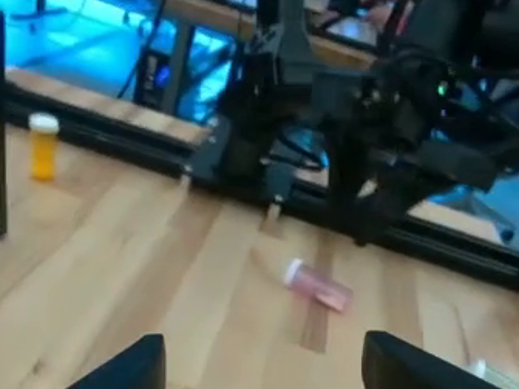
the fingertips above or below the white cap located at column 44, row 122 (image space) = Below
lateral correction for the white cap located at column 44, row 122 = Left: 18 centimetres
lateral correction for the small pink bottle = Right: 7 centimetres
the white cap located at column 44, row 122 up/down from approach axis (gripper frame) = Up: 2 centimetres
